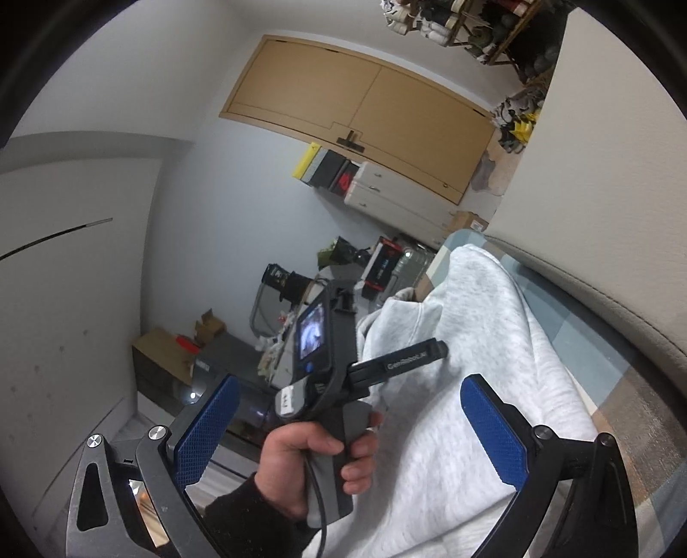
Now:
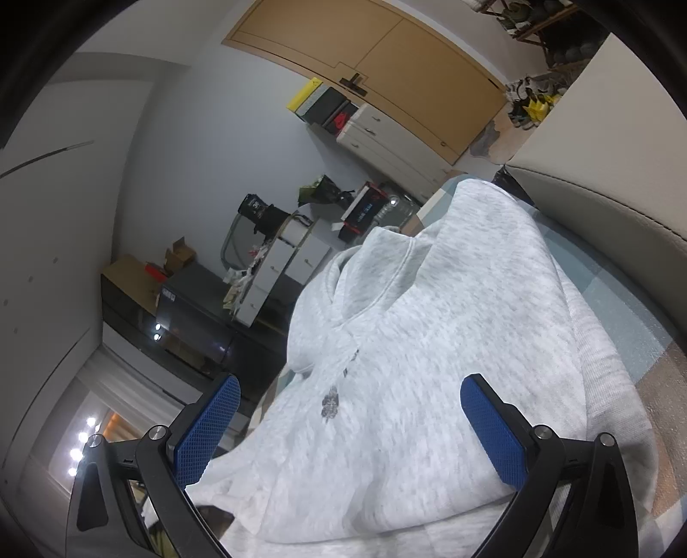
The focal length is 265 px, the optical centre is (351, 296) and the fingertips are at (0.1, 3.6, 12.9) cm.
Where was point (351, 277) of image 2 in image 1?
[374, 344]
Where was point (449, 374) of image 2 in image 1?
[456, 419]
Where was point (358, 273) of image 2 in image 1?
[380, 341]
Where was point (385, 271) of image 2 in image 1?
[402, 336]
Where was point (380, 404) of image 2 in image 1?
[407, 450]
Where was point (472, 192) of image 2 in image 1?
[462, 262]
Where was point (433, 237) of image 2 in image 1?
[440, 298]
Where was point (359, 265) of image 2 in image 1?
[379, 334]
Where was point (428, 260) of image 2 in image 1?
[440, 327]
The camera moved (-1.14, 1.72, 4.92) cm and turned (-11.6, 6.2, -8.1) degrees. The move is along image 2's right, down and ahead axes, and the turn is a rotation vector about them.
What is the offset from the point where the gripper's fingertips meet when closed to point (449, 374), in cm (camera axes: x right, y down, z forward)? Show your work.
Same point in image 1: (456, 419)
Lens distortion: too large to triangulate
Depth by eye ≈ 14.7 cm
Right of the camera ≈ 5.9 cm
Down from the camera ≈ 4.7 cm
Offset = (right, down, depth) - fingertips = (5.9, 4.7, 14.7) - (0.1, 3.6, 12.9) = (5.8, 1.1, 1.8) cm
Between the fingers? no
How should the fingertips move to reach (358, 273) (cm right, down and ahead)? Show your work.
Same point in image 1: (380, 341)
Lens distortion: small
Without the rotation = (380, 341) rotated by (11.6, -6.2, 8.1) degrees = (348, 289)
Parallax in y = 289 - 273 = 16 px
Pixels from centre = 289 - 296 = -7 px
Depth = (focal length * move down - pixels from centre * move ahead) / parallax = (265 * 1.72 - (-7) * 4.92) / 16 = (455.8 - (-34.44)) / 16 = 490.24 / 16 = 30.6 cm
Right of the camera = (x - centre x) * depth / focal length = (358 - 351) * 30.6 / 265 = 0.8 cm
Down from the camera = (y - centre y) * depth / focal length = (273 - 296) * 30.6 / 265 = -2.7 cm
Offset = (right, down, depth) - fingertips = (0.8, -2.7, 30.6) - (0.1, 3.6, 12.9) = (0.7, -6.3, 17.7) cm
Between the fingers? no
